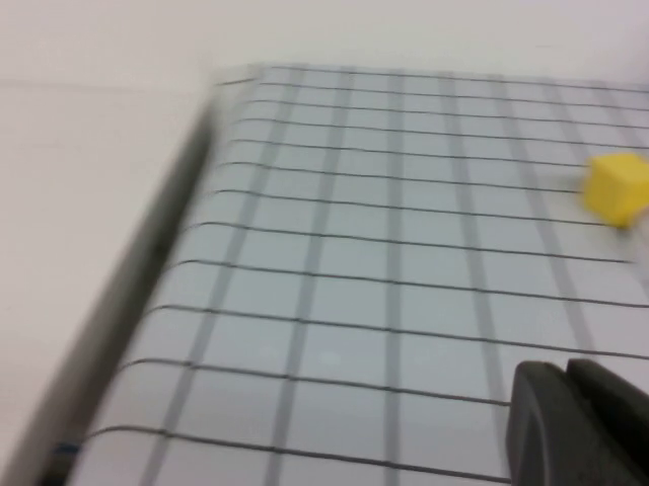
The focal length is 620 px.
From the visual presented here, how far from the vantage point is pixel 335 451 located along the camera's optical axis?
26.0 centimetres

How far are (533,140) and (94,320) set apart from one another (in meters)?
0.364

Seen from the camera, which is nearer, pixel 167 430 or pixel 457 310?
pixel 167 430

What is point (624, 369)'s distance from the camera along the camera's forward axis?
0.990 feet

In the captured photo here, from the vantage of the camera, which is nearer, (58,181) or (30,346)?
(30,346)

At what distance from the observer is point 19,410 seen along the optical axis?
32.4 centimetres

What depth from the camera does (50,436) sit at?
1.095 feet

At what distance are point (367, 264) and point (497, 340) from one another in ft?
0.292

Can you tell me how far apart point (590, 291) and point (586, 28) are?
36.0 cm

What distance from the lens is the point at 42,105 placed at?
639 millimetres

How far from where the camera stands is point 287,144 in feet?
1.628

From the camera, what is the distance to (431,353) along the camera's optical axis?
0.307 metres

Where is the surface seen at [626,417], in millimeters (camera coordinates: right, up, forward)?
(45, -25, 93)

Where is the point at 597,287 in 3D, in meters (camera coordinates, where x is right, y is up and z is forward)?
(0.154, -0.022, 0.353)

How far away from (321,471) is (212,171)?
289 millimetres

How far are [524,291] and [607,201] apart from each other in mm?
104

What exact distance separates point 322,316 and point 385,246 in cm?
7.6

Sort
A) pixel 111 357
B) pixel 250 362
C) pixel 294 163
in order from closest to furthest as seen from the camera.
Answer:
pixel 250 362 < pixel 111 357 < pixel 294 163

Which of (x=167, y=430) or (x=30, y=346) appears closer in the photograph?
(x=167, y=430)

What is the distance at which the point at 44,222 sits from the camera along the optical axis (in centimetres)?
46.7

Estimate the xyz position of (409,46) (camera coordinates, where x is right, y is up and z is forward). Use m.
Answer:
(0.082, 0.204, 0.623)

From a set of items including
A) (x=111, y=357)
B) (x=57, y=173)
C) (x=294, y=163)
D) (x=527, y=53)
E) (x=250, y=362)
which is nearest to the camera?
(x=250, y=362)

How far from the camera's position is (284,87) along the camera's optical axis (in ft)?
1.955
